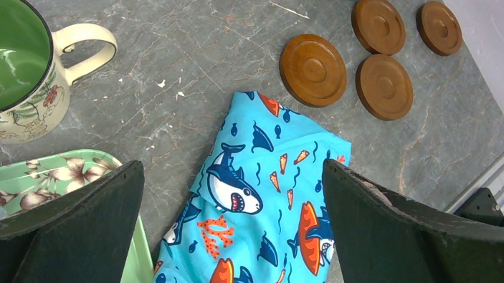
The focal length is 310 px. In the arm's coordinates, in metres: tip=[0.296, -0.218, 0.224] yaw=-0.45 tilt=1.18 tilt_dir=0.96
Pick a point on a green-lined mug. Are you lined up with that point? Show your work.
Green-lined mug: at (1, 79)
Going straight down, the gripper lands at: (164, 191)
Gap right in the picture ≈ -0.166 m
Gap up in the picture ≈ 0.104 m
Picture right, in the arm's axes = (cos(yaw), sin(yaw)) = (cos(-0.45), sin(-0.45)) = (0.900, -0.435)
Picture up, in the arm's axes = (-sin(yaw), cos(yaw)) = (0.435, 0.900)
Move = gap right · picture right + gap up · picture up = -0.166 · (0.900, -0.435) + 0.104 · (0.435, 0.900) = (-0.104, 0.166) m
New position = tip + move = (0.296, -0.218) + (-0.104, 0.166) = (0.192, -0.052) m
Distance to move = √((-0.104)² + 0.166²) = 0.196 m
Lined up (within 0.02 m)? 0.196 ≥ 0.02, so no
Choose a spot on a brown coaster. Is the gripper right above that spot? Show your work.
Brown coaster: at (311, 63)
Going straight down, the gripper lands at: (164, 191)
Gap right in the picture ≈ 0.199 m
Gap up in the picture ≈ 0.184 m
Picture right, in the arm's axes = (cos(yaw), sin(yaw)) = (cos(-0.45), sin(-0.45)) = (0.900, -0.435)
Picture up, in the arm's axes = (-sin(yaw), cos(yaw)) = (0.435, 0.900)
Move = gap right · picture right + gap up · picture up = 0.199 · (0.900, -0.435) + 0.184 · (0.435, 0.900) = (0.259, 0.079) m
New position = tip + move = (0.296, -0.218) + (0.259, 0.079) = (0.555, -0.139) m
Distance to move = √(0.259² + 0.079²) = 0.271 m
Lined up (within 0.02 m)? 0.271 ≥ 0.02, so no
